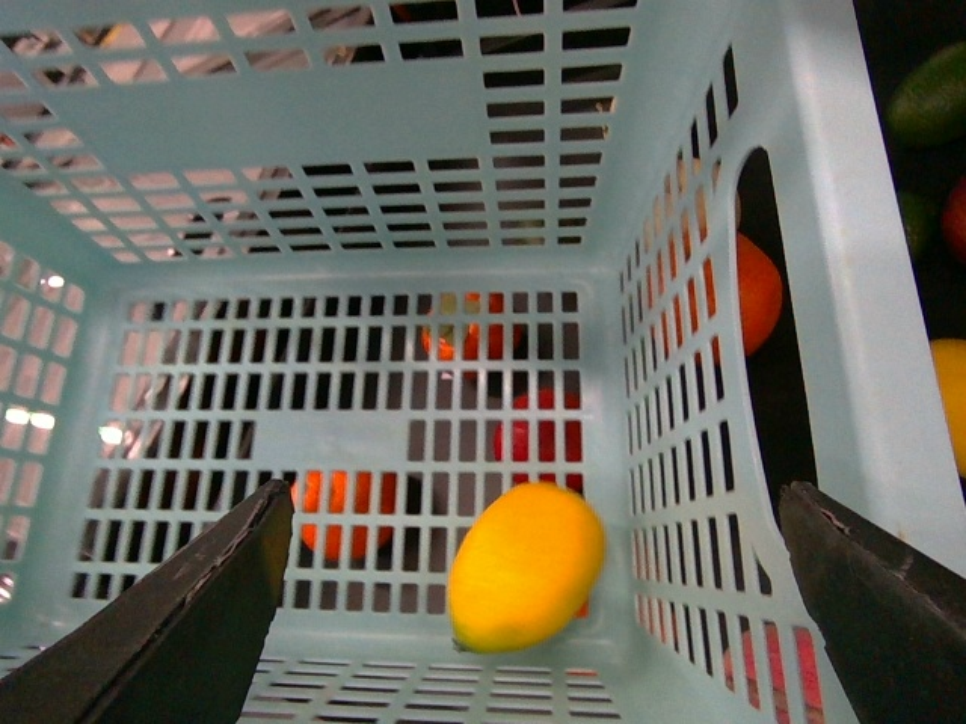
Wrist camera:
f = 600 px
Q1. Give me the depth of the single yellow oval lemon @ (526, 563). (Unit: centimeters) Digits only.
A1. 26.5

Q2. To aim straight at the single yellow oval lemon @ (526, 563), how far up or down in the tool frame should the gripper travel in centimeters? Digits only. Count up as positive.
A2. -13.7

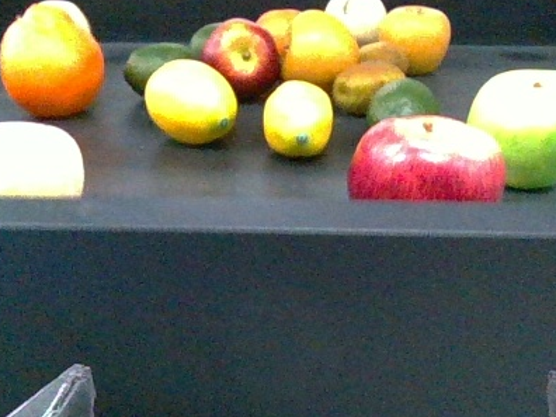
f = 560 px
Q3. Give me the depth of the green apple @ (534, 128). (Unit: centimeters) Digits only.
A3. 34.9

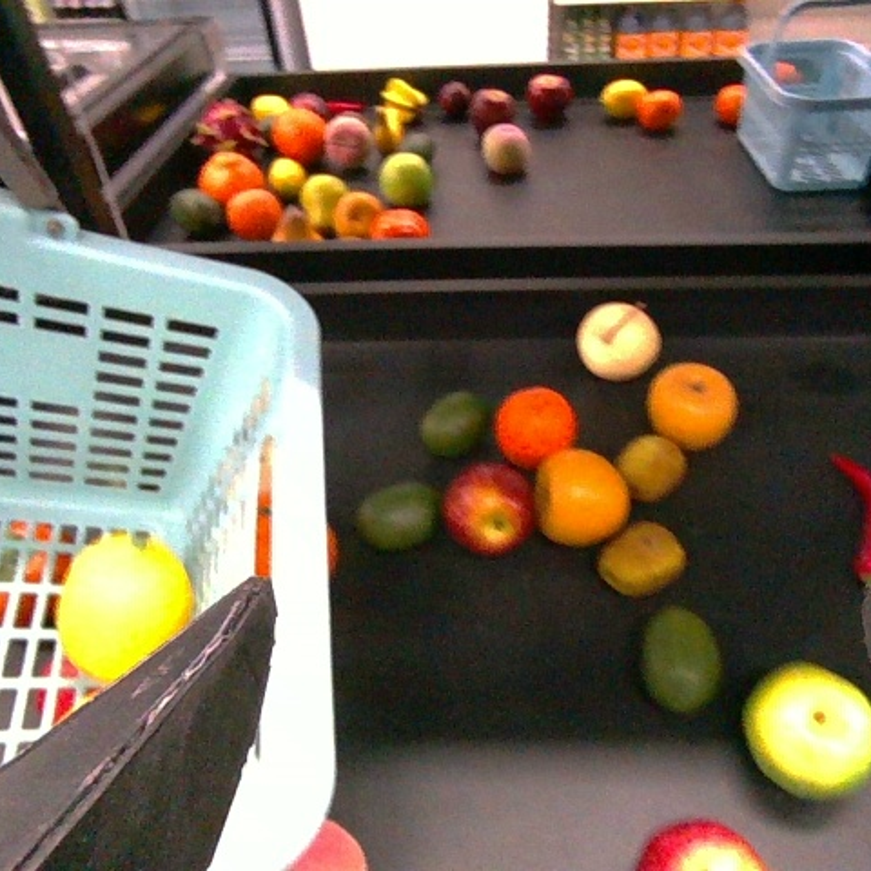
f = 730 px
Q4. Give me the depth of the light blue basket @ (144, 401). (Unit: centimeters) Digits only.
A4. 40.6

